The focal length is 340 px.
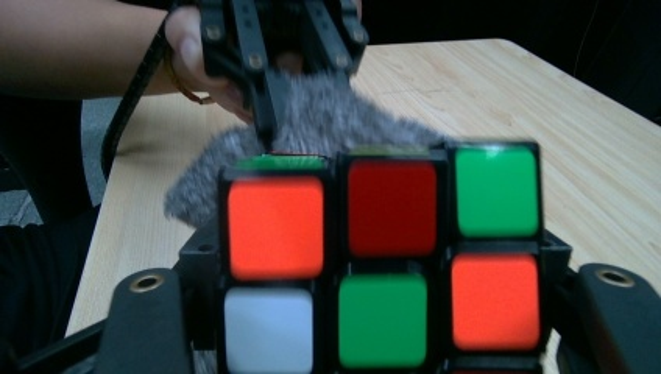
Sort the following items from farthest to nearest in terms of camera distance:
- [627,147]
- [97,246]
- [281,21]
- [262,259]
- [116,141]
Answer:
[627,147]
[116,141]
[97,246]
[281,21]
[262,259]

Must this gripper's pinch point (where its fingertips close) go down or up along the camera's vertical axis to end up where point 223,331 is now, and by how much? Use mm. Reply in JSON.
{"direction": "down", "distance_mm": 20}

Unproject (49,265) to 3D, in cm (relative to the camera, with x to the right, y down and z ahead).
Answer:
(-23.8, 6.7, 28.5)

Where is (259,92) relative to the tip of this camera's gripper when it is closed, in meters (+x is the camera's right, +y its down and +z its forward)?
(-0.037, -0.044, 0.022)

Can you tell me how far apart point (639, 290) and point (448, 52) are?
55.0cm

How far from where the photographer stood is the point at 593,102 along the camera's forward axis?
444 millimetres

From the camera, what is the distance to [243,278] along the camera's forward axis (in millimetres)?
63

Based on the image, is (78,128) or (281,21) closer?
(281,21)

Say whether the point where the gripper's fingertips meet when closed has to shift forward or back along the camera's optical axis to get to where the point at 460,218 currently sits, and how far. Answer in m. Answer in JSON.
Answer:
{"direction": "back", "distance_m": 0.047}

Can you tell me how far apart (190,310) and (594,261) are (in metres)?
0.298

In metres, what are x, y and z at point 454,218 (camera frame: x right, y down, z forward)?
(0.024, 0.006, 0.066)

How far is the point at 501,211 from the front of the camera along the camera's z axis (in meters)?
0.066

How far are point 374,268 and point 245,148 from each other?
8.3 centimetres

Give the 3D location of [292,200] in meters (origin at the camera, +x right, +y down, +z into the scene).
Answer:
(-0.007, 0.002, 0.062)

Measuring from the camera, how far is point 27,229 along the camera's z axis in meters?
0.322

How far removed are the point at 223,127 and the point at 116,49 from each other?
11.9cm

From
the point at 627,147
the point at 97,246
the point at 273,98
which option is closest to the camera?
the point at 273,98

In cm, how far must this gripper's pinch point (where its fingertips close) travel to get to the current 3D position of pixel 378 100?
32.3

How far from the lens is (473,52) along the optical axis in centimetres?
54.7

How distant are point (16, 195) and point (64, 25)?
1.030 metres

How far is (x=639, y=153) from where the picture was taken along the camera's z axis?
36.1 cm

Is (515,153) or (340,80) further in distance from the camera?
(340,80)

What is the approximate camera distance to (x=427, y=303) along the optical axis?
0.213 ft

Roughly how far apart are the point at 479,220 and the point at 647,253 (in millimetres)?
296

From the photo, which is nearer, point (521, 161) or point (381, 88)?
point (521, 161)

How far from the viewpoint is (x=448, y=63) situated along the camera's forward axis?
1.662 ft

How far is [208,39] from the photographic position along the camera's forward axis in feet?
0.453
